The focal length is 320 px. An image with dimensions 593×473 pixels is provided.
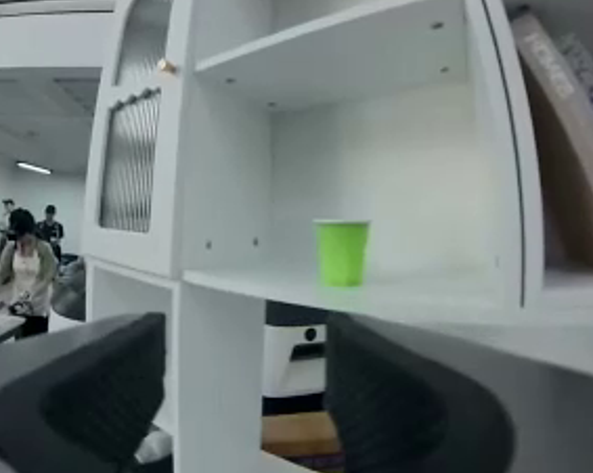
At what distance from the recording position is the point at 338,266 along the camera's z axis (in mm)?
382

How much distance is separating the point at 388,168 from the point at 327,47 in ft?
0.80

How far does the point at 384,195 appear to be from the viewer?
544 mm

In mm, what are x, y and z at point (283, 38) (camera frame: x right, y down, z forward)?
(-10, -247, 347)

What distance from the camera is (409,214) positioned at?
52.7 cm

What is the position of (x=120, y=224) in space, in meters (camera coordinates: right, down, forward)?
(-0.309, -0.009, 0.513)

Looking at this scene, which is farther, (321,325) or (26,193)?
(26,193)

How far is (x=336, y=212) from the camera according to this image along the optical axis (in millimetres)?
588

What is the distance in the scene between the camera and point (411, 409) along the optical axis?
0.07 meters

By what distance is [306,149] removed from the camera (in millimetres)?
609

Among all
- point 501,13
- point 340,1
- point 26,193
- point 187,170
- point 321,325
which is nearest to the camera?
point 501,13

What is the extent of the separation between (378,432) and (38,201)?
287.64 inches

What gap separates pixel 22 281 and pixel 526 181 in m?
3.07

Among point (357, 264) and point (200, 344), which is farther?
point (200, 344)

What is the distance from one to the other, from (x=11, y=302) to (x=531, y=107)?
3.23 metres

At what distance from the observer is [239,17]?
51.9 centimetres

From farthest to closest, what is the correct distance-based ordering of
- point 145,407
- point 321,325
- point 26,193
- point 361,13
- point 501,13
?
point 26,193 → point 321,325 → point 361,13 → point 501,13 → point 145,407

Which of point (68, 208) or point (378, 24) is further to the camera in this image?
point (68, 208)

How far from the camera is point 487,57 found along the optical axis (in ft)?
0.82

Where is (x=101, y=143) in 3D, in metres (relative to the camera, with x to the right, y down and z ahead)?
(-0.393, -0.174, 0.543)

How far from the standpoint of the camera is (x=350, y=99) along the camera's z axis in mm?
553

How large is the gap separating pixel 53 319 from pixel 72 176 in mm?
5719

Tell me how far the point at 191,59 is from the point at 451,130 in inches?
17.26
